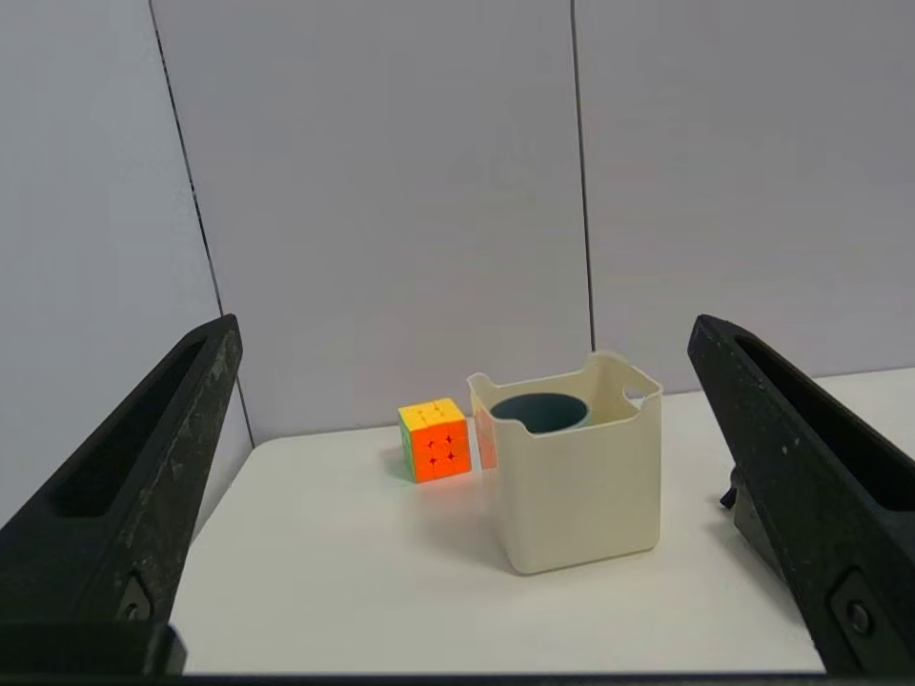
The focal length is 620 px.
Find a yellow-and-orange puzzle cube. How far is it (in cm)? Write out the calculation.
Location: (434, 420)
Edges: (427, 402), (444, 477)
Apparent size = √((444 - 427)² + (477 - 402)²) = 77 px
Real size ≈ 7.3 cm
Depth = focal length × real size / apparent size = 620 × 7.3 / 77 = 58.8 cm
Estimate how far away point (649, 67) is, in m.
0.58
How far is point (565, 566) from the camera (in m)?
0.43
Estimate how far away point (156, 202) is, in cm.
56.2
